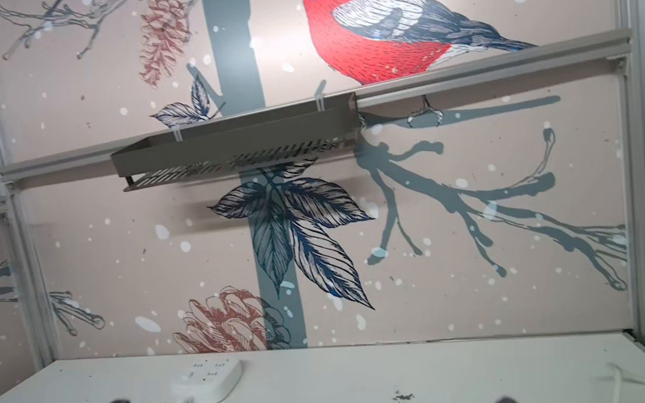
Operator: How far from the camera would you say the spot at pixel (154, 101) is, in metres? Answer in JSON.
Robot: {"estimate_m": 0.733}
Operator: Give the depth of the spot at pixel (335, 221) relative to the camera. Use metres. Answer in JSON.
Robot: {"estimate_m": 0.689}
Operator: Tell me the distance between the spot at pixel (90, 298) and the spot at pixel (211, 313). Use metres. Answer in JSON.
Robot: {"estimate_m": 0.306}
Operator: What depth would a depth sensor at the camera report for the spot at pixel (90, 298), in metres? Answer in JSON.
Robot: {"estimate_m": 0.816}
Operator: How far off is the spot at pixel (5, 210) from whoever took this picture, in metres? Answer in JSON.
Robot: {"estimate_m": 0.786}
Operator: depth from camera for the spot at pixel (324, 322)
Use metres. Answer in JSON.
Robot: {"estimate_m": 0.710}
